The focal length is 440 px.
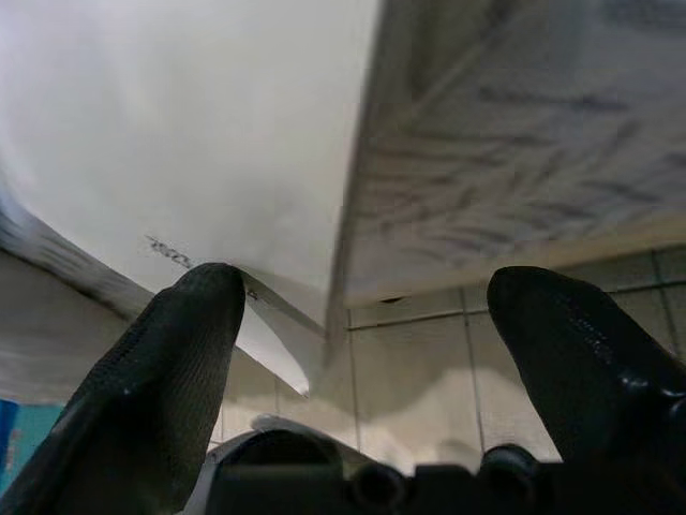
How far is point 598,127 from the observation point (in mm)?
91

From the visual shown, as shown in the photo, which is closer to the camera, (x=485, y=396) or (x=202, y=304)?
(x=202, y=304)

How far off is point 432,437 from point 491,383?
11.7cm

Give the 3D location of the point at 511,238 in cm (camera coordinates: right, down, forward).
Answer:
(6.2, -0.5, 15.5)

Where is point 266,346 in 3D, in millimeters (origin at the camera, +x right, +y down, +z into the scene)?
(-20, 26, 118)

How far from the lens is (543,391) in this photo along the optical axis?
77 mm

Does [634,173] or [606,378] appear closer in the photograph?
[606,378]

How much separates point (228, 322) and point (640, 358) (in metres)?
0.071

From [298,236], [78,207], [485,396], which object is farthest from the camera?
[485,396]

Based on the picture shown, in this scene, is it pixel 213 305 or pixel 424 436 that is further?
pixel 424 436

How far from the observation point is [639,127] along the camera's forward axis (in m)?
0.090

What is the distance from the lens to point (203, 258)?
0.106 metres

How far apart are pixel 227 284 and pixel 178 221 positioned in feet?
0.080

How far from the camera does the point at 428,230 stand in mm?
149

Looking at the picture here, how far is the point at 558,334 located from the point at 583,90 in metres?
0.046

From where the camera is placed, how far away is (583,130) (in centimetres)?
9.3

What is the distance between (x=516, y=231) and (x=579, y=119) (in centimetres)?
6.4

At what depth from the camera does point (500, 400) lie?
0.531 meters

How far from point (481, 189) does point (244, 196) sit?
0.067 m

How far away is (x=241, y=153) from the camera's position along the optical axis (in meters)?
0.079

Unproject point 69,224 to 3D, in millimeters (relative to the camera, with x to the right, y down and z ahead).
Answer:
(-74, -7, 116)

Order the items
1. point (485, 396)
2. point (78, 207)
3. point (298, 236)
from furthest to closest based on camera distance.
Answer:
point (485, 396) > point (78, 207) > point (298, 236)

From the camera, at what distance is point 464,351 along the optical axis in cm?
56.7
